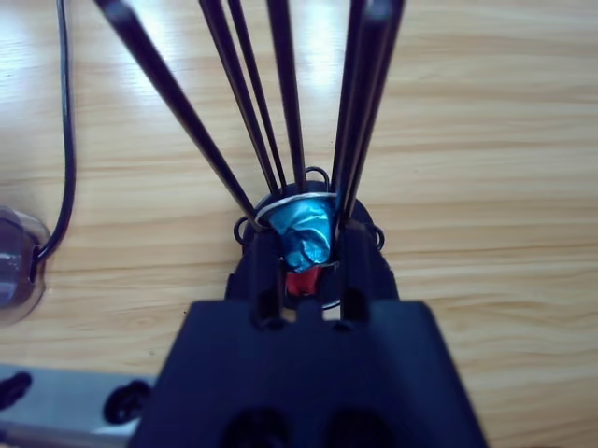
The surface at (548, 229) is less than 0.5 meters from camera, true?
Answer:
yes
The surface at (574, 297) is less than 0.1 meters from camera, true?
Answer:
no
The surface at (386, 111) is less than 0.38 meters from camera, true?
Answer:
yes
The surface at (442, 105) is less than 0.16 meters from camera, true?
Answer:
no
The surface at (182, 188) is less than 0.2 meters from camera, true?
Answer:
no
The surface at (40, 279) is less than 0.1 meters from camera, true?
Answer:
no
